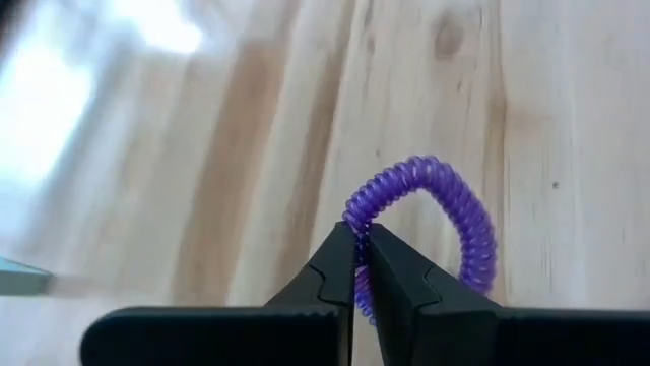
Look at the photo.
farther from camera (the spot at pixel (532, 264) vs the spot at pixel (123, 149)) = spot at pixel (123, 149)
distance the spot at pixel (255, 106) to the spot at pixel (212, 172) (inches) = 2.0
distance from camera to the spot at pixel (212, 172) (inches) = 8.3
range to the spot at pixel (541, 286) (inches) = 5.7
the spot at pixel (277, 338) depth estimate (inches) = 1.4
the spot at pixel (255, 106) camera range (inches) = 8.6
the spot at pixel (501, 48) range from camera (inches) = 7.2
